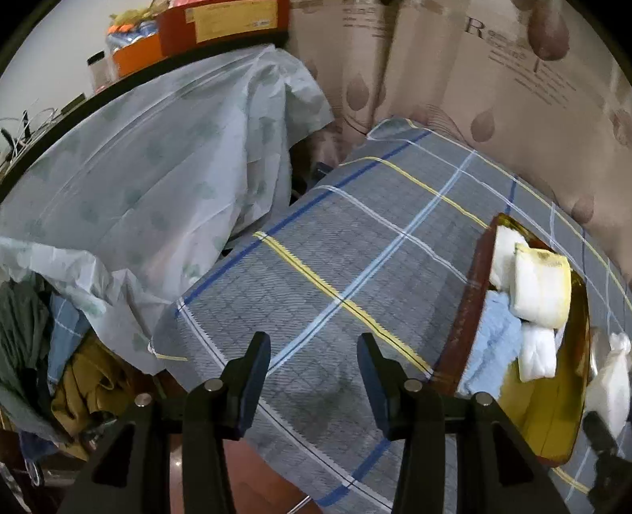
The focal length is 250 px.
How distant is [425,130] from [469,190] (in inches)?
7.89

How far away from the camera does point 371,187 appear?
300 millimetres

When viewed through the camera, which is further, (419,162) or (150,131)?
(150,131)

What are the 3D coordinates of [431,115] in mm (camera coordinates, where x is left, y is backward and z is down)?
(-256, -440, -318)

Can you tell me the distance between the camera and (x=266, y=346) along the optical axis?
10.7 centimetres

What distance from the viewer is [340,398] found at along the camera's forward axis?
156 millimetres

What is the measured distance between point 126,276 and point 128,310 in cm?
9.4

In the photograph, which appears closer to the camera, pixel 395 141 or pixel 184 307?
pixel 184 307

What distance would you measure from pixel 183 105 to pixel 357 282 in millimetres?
523

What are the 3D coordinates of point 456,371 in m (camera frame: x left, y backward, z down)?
(-0.096, -0.134, 0.076)

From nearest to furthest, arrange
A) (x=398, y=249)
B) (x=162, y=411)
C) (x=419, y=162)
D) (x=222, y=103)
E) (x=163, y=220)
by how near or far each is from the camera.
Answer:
1. (x=162, y=411)
2. (x=398, y=249)
3. (x=419, y=162)
4. (x=222, y=103)
5. (x=163, y=220)

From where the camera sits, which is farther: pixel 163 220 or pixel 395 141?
pixel 163 220

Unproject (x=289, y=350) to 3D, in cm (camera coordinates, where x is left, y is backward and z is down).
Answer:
(2.1, -17.9, 7.2)

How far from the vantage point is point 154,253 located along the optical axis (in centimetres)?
54.5

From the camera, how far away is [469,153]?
390 millimetres

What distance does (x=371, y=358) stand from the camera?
0.09 metres

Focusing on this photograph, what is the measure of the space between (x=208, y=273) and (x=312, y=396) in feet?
0.49

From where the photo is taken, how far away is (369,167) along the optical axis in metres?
0.33

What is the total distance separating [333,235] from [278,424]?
18.1 cm

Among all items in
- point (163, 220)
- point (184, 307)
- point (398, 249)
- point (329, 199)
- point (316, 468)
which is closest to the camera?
point (316, 468)

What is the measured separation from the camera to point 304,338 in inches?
7.33

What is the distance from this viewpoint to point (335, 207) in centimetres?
27.5

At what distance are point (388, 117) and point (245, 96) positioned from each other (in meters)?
0.34
